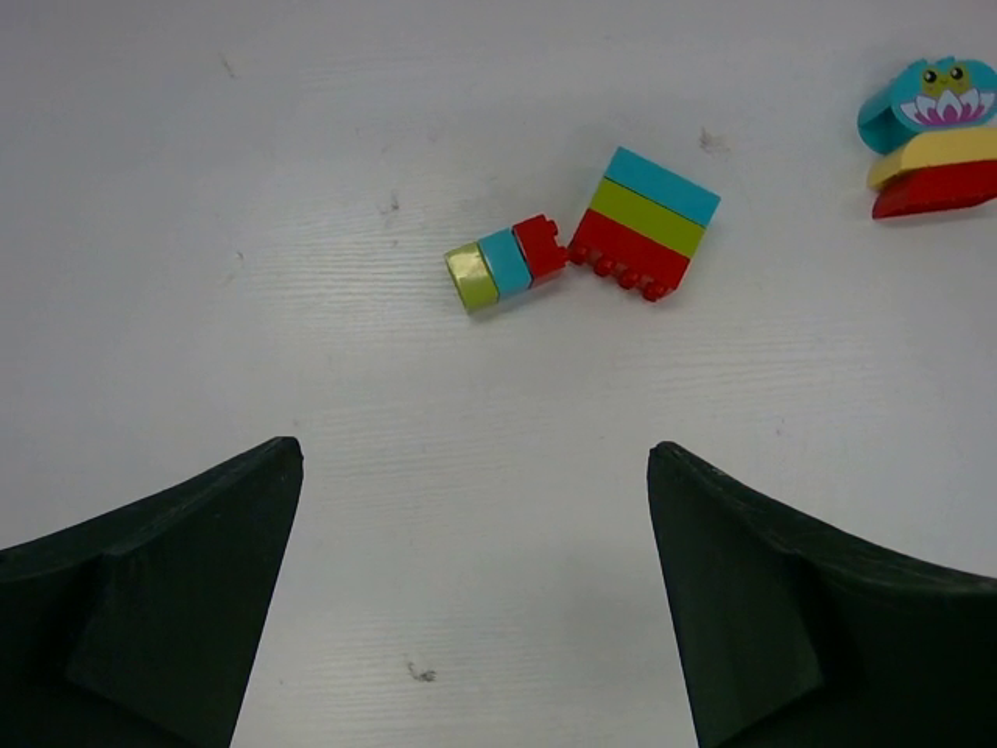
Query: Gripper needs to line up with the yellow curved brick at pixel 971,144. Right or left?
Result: Right
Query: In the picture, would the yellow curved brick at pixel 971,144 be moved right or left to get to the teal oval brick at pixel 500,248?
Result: Left
